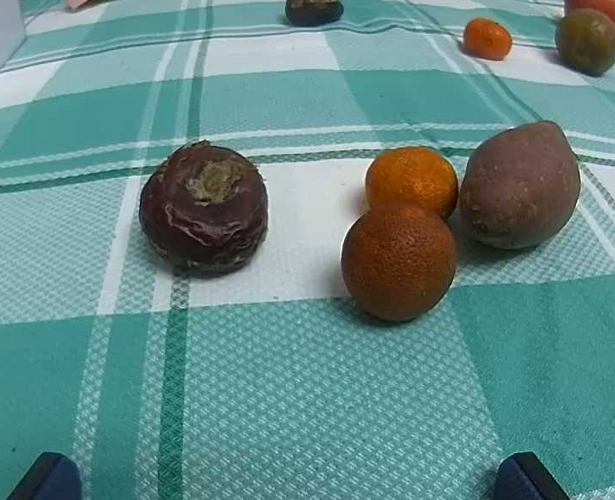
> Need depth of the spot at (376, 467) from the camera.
About 11.0 centimeters
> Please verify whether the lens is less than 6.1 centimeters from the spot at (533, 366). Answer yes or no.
No
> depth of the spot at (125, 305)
About 14.8 centimeters
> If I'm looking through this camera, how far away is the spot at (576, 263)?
About 16.4 centimeters
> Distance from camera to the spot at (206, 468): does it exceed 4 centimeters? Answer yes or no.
Yes
